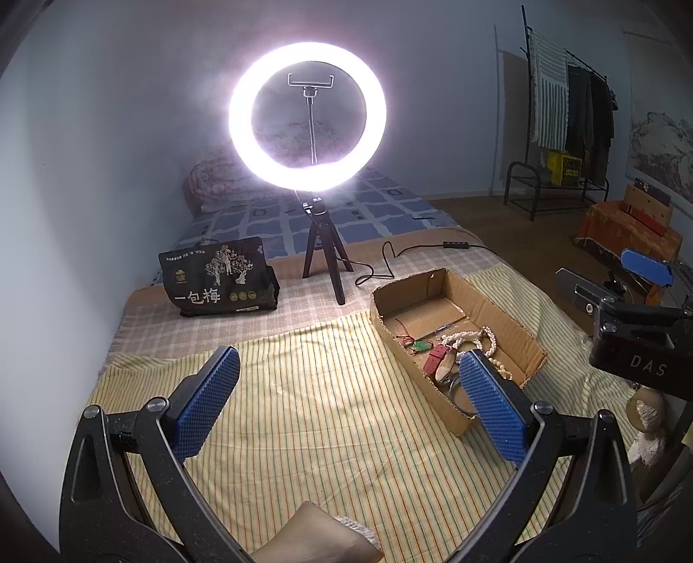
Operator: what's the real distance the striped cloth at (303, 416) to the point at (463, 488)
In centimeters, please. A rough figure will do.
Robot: approximately 23 cm
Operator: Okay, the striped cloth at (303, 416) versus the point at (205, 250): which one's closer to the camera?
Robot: the striped cloth at (303, 416)
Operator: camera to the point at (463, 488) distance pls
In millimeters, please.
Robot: approximately 214 mm
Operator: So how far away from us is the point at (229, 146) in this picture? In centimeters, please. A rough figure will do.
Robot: approximately 102 cm
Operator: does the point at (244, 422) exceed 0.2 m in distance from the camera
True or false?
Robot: true
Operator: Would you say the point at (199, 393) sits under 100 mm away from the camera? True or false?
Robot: true
